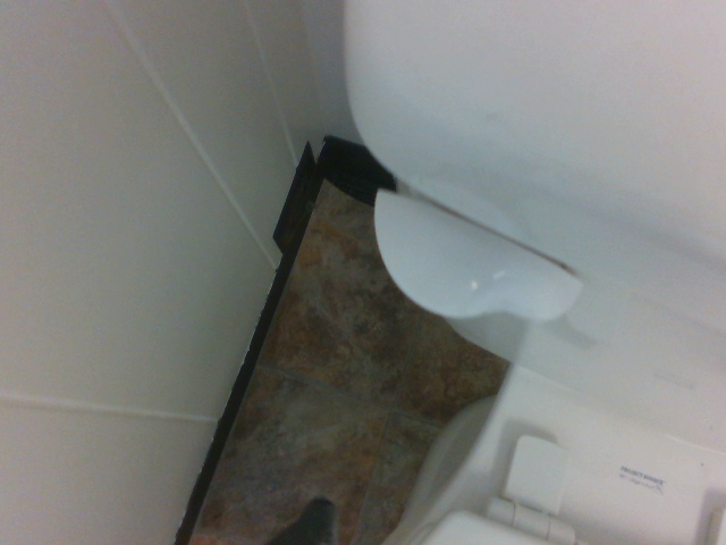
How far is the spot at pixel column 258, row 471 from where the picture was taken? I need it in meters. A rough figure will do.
0.80
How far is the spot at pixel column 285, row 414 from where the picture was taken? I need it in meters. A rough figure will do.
0.81
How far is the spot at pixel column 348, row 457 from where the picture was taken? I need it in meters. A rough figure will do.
0.80
